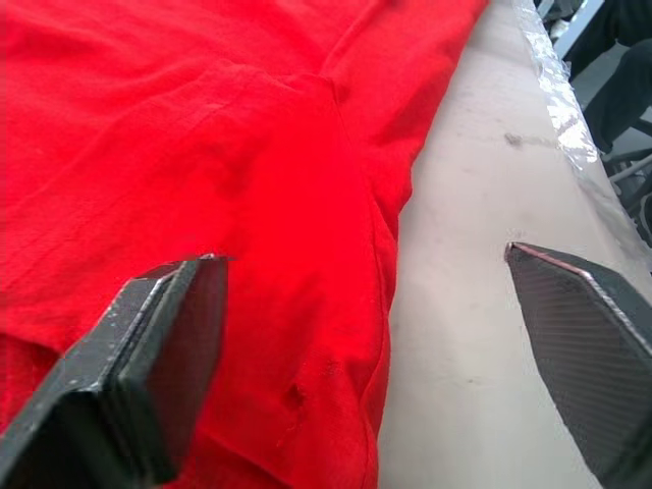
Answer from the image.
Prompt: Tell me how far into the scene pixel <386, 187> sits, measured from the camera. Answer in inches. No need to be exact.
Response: 6 in

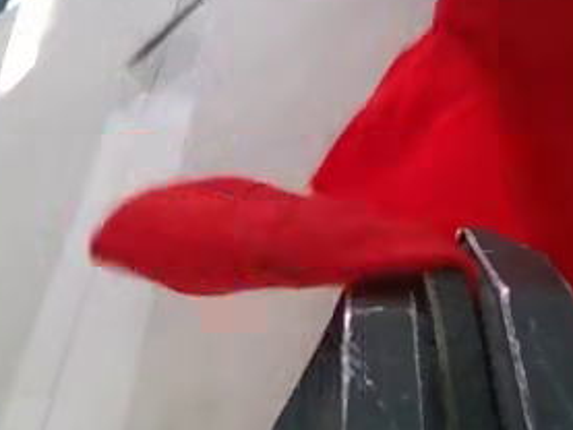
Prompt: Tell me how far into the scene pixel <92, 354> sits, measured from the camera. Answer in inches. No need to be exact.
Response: 11 in

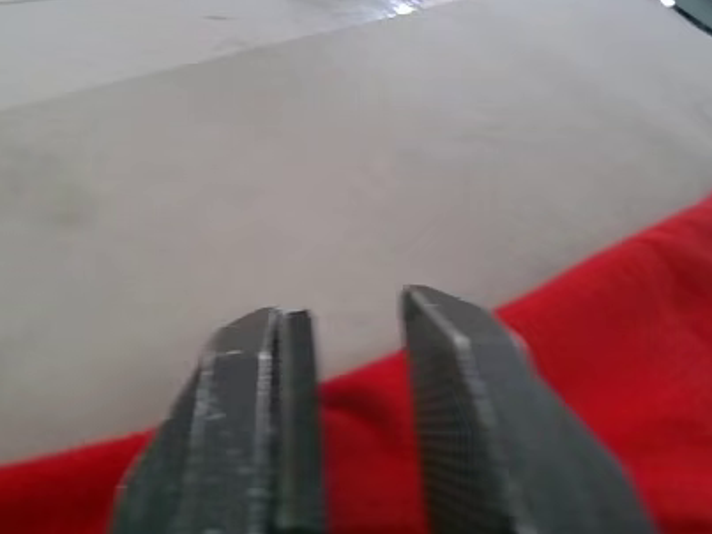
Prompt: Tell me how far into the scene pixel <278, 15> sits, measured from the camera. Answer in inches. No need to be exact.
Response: 10 in

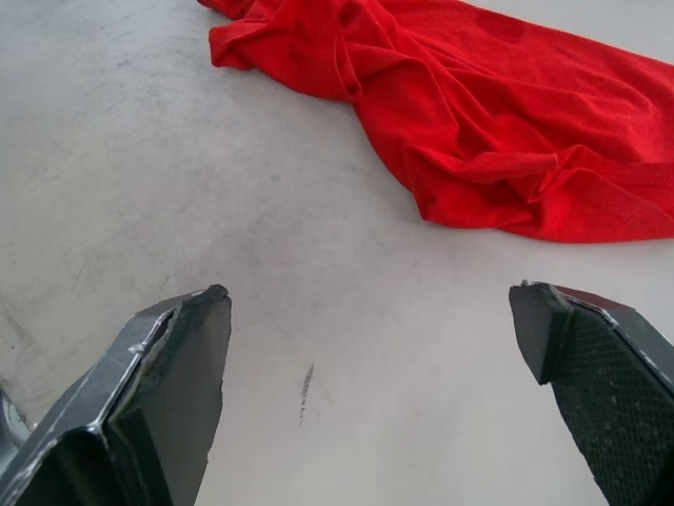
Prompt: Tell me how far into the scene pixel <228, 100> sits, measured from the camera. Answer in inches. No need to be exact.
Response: 12 in

